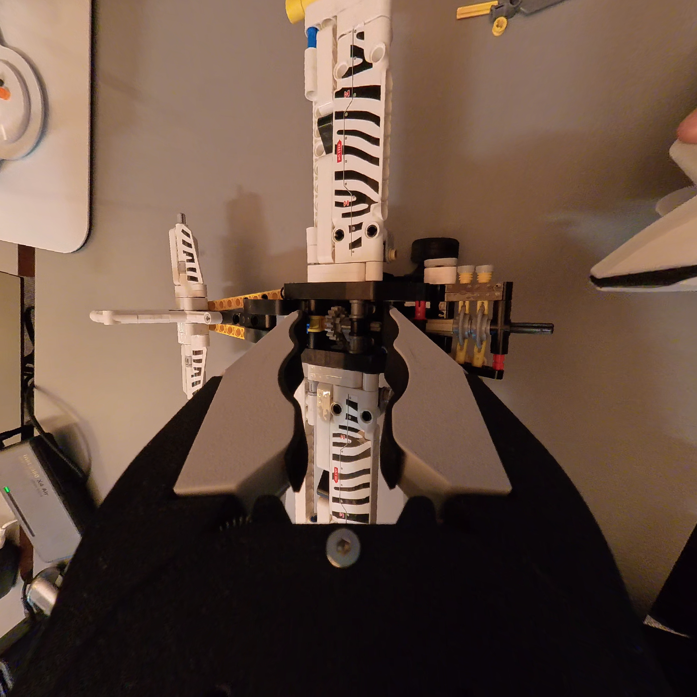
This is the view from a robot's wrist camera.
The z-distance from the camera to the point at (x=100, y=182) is 9.9 inches.
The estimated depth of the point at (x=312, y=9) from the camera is 4.8 inches.
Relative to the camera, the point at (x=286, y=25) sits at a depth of 8.0 inches.
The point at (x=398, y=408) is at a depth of 3.2 inches.
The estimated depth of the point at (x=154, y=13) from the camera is 8.7 inches.
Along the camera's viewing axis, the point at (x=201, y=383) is 7.7 inches out.
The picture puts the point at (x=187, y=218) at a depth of 9.5 inches.
